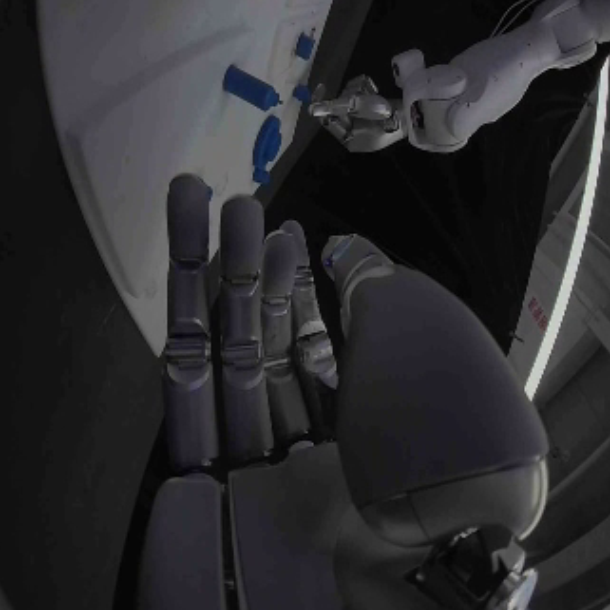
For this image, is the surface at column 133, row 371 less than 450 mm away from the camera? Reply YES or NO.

YES

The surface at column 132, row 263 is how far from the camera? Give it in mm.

146 mm

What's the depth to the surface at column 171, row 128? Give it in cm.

13.0 cm

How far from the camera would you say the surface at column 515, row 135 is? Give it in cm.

72.4 cm

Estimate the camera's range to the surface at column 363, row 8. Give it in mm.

440 mm

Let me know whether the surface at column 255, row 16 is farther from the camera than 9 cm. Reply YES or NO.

YES

